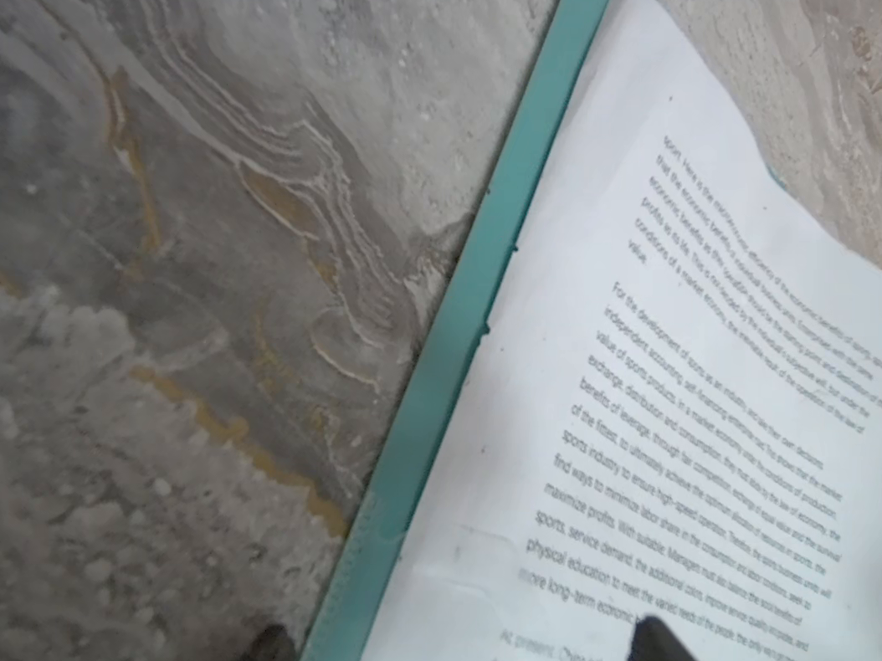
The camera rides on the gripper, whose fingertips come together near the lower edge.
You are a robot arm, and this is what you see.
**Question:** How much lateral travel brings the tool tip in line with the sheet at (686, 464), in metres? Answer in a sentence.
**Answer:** The TCP must translate sideways to align with the sheet at (686, 464), by 0.068 metres right.

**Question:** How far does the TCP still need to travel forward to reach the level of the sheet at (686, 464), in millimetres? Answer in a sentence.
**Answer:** Only counting the approach direction, the sheet at (686, 464) is forward of the fingertip plane by 70 millimetres.

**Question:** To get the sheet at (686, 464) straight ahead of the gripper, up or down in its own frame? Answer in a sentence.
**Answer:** In the tool frame, the vertical direction toward the sheet at (686, 464) is down.

